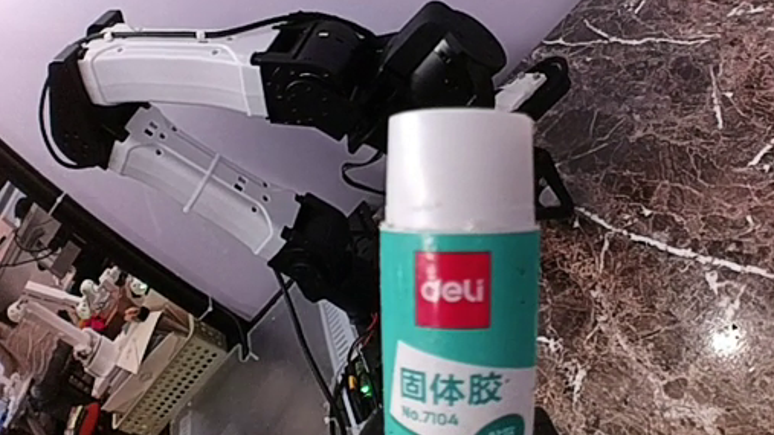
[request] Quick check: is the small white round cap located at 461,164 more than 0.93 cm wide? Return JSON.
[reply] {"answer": true}
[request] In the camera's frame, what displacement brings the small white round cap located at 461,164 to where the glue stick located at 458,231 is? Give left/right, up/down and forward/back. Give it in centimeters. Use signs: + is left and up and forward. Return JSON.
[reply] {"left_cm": 0.0, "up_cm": -0.9, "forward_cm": -0.1}
